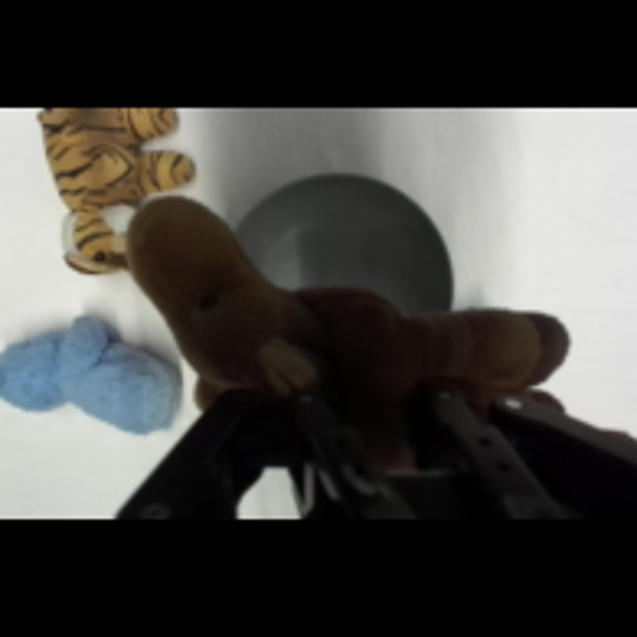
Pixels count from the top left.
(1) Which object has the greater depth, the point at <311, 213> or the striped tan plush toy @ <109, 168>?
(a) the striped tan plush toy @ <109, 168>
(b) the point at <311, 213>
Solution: b
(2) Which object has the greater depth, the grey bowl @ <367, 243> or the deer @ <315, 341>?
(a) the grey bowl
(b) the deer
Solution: a
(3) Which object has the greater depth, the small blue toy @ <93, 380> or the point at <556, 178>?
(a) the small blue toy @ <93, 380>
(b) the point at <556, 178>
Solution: b
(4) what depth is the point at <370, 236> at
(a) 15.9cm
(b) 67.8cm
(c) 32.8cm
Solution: c
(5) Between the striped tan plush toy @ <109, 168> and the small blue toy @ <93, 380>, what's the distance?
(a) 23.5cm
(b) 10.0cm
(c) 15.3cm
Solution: c
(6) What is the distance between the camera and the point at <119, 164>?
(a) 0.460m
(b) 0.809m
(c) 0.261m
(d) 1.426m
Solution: c
